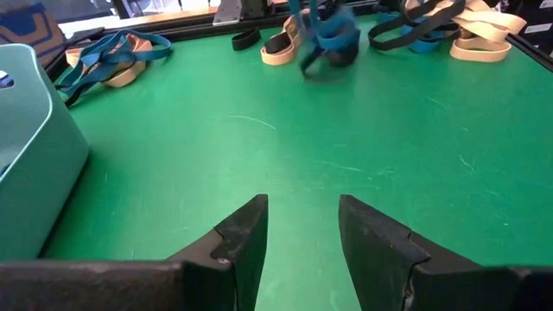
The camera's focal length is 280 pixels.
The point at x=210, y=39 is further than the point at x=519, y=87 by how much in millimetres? Approximately 189 millimeters.
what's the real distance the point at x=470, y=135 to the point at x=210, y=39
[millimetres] Approximately 436 millimeters.
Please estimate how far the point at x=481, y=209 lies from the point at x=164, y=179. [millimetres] Approximately 290 millimeters.
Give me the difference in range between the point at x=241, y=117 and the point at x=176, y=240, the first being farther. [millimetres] Approximately 103 millimeters.
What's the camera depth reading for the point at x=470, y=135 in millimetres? Approximately 279 millimeters.
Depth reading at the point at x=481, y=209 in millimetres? Approximately 224 millimeters.
